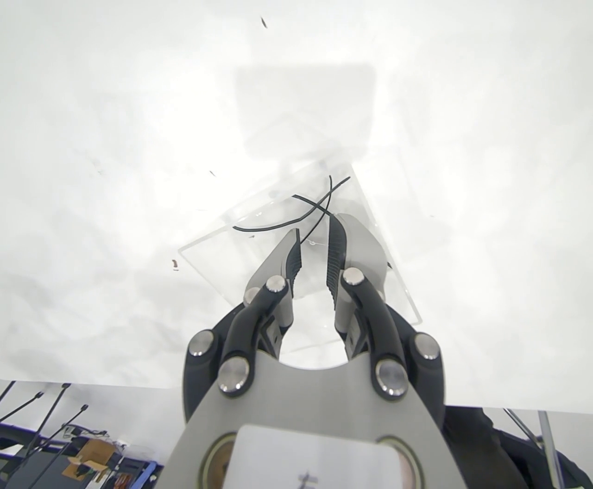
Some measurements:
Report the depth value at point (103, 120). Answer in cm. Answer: Estimated at 11.8 cm.
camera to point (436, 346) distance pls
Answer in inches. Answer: I'd estimate 2.7 in.
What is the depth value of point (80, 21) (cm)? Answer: About 9.6 cm from the camera.
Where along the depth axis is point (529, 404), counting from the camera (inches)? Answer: About 8.3 in from the camera.
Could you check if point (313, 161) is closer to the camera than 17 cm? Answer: yep
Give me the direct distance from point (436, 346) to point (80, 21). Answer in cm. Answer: approx 20.6 cm
